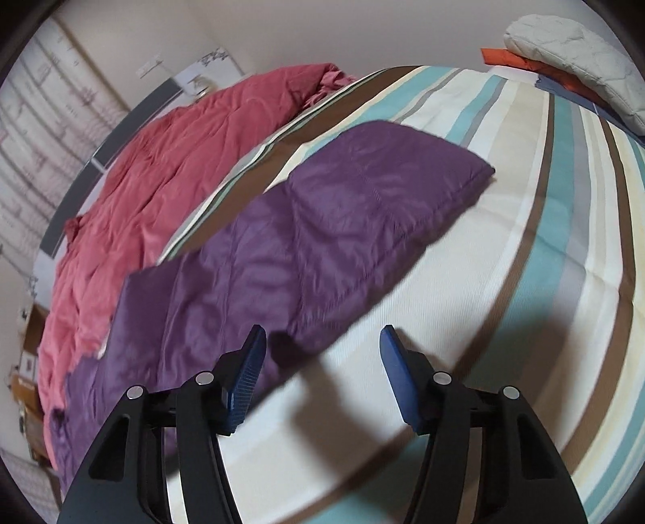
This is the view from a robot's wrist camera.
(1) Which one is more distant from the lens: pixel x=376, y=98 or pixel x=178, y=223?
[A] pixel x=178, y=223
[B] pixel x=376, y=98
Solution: A
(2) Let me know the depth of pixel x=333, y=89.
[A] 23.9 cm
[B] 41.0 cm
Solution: B
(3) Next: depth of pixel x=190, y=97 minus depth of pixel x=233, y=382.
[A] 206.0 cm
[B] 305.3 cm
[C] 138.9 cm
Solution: C
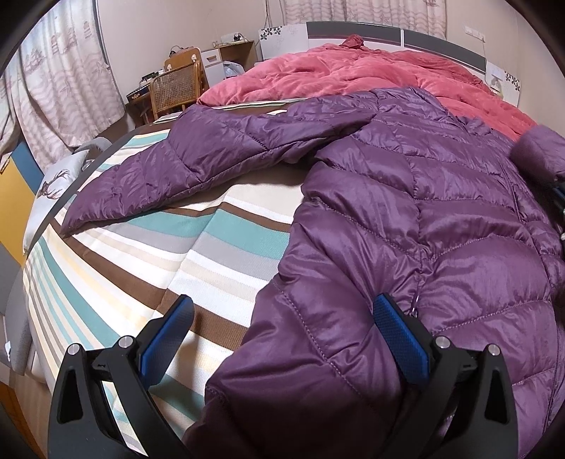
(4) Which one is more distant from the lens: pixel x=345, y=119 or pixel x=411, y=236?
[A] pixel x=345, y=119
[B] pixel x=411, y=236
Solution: A
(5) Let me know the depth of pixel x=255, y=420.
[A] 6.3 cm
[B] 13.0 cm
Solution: A
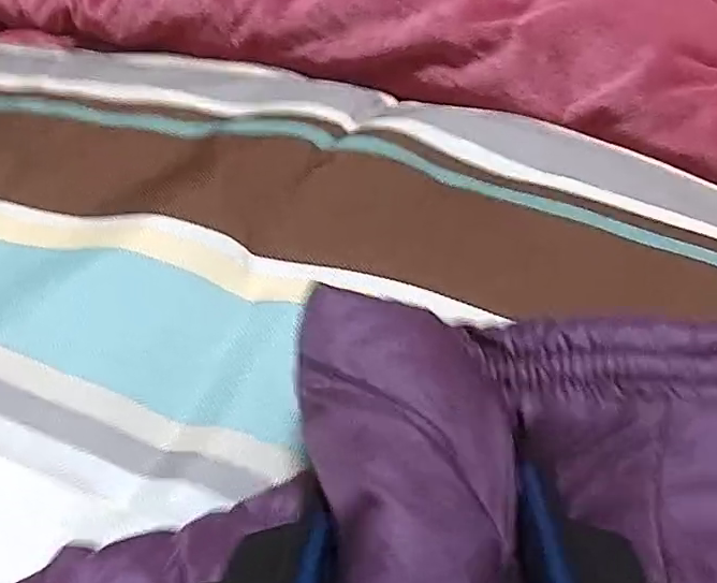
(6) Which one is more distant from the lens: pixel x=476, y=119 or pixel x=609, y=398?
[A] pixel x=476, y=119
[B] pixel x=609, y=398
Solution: A
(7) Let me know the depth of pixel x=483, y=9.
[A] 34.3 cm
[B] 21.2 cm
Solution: A
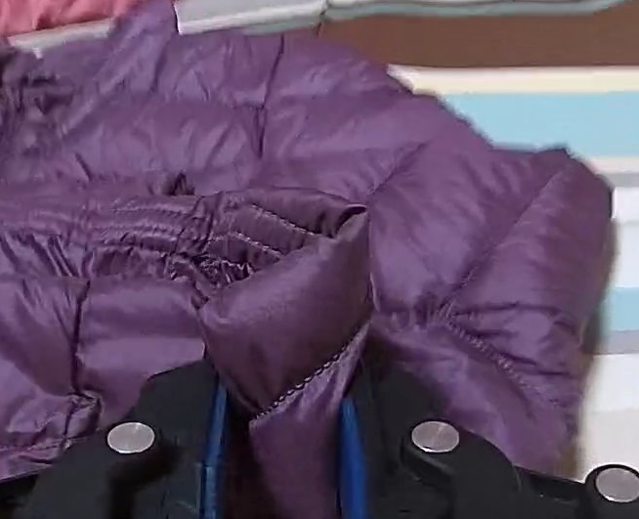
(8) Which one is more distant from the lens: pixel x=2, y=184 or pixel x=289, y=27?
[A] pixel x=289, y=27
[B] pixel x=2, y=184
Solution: A
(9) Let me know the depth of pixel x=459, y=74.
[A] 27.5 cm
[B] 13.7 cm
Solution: A
